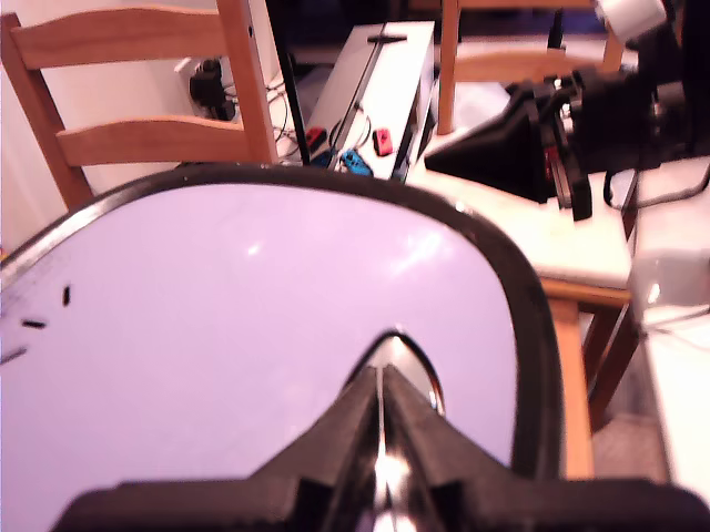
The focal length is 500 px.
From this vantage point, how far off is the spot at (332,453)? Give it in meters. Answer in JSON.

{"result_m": 0.087}

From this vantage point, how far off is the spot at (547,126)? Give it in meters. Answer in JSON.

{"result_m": 0.373}

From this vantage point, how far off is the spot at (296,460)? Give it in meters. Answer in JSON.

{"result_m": 0.085}

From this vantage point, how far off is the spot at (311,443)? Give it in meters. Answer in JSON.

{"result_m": 0.090}

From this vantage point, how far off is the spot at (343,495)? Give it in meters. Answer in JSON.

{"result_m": 0.081}

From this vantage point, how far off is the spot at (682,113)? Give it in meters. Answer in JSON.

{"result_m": 0.323}

